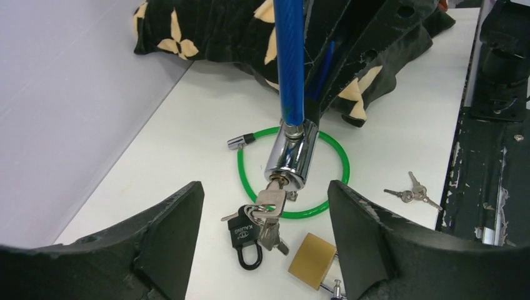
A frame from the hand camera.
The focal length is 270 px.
**Measure how far the key at (405, 195) is from the gripper's fingertips. Use m. No need to be exact.**
0.35

**Is the fingertip distance to the black padlock at (244, 229) shorter than 0.1 m? (yes/no)**
no

